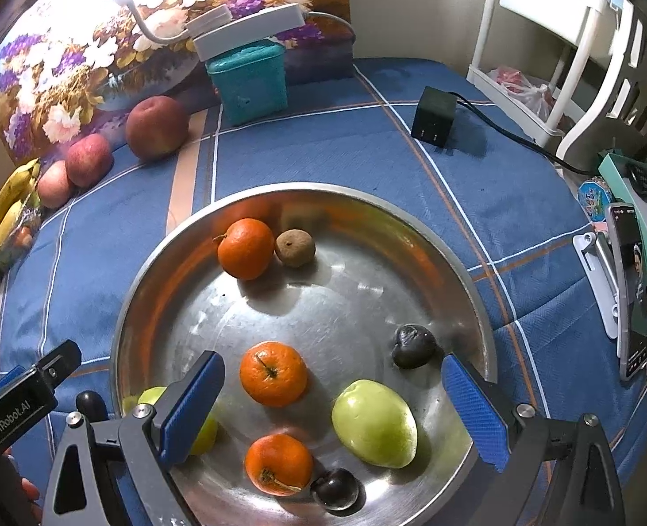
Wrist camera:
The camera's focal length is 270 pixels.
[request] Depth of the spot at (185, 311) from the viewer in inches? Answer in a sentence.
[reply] In this image, the depth of the spot at (185, 311) is roughly 6.9 inches.
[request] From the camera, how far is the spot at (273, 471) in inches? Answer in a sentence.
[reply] The spot at (273, 471) is at a depth of 4.0 inches.
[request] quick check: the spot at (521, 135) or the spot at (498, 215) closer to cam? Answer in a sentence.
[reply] In this photo, of the spot at (521, 135) and the spot at (498, 215), the one closer to the camera is the spot at (498, 215).
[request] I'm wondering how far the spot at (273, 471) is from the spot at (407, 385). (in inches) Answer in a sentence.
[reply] The spot at (407, 385) and the spot at (273, 471) sit about 3.6 inches from each other.
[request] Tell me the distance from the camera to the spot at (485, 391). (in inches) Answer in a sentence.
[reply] Relative to the camera, the spot at (485, 391) sits at a depth of 2.8 inches.
